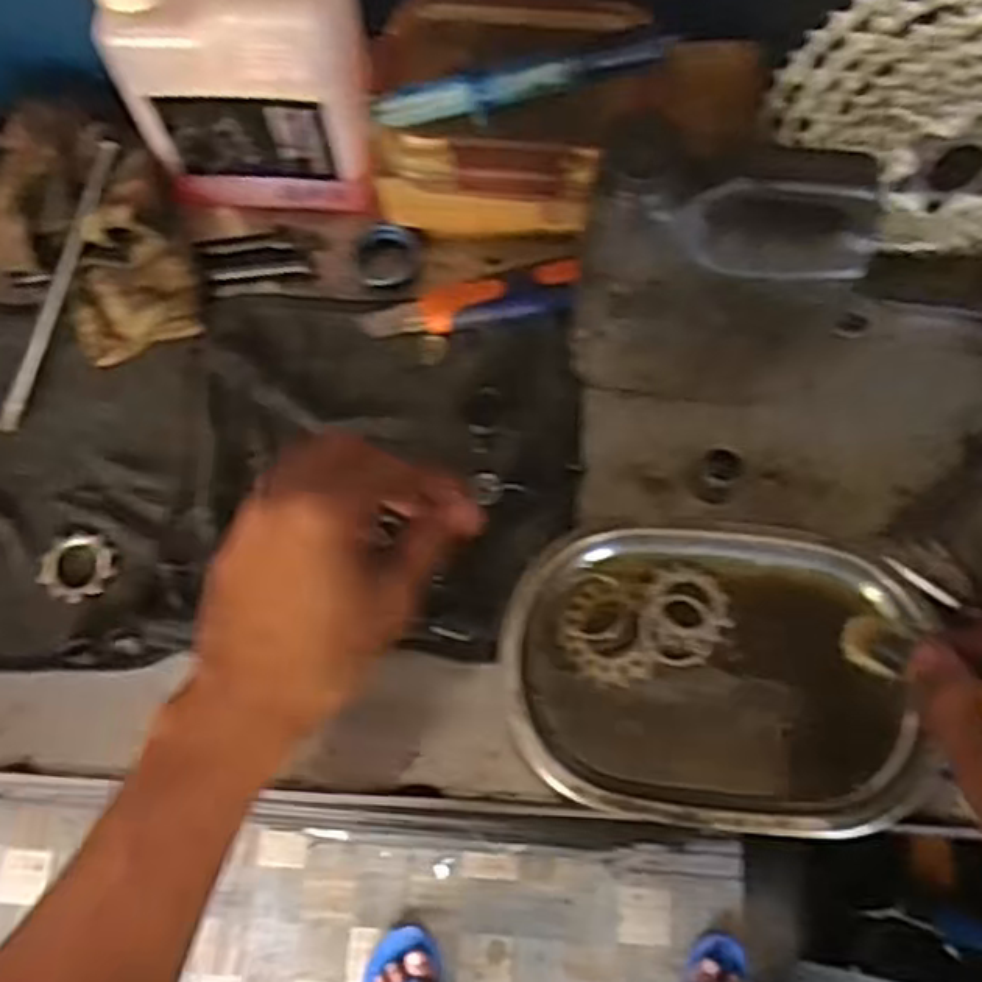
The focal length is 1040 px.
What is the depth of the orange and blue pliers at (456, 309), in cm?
60.9
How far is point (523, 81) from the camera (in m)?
0.495
